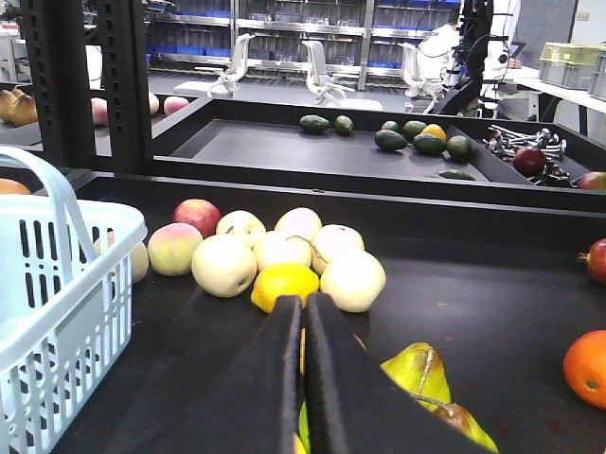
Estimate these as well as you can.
Suppose you skip the lemon except when it is farther from the camera than the basket handle. Do you skip the lemon?
no
If the camera moved only as far as the lemon is away, would it still fall short of the basket handle?
no
Starting at the basket handle in the picture, which direction, right or left, leads horizontally to the apple?
right
Is the right half of the image free of the basket handle?
yes
Scanning this photo from bottom to top, which of the basket handle or the lemon do you reach last?
the basket handle
